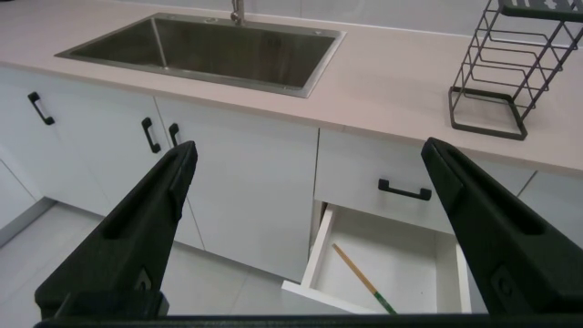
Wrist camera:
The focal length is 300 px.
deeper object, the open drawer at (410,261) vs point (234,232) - point (234,232)
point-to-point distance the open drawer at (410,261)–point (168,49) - 1.04 metres
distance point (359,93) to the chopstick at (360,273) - 0.45 metres
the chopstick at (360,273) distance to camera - 0.76 metres
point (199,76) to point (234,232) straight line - 0.47 metres
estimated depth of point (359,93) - 0.62 metres
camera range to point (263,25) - 0.94 metres
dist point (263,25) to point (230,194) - 0.55 metres
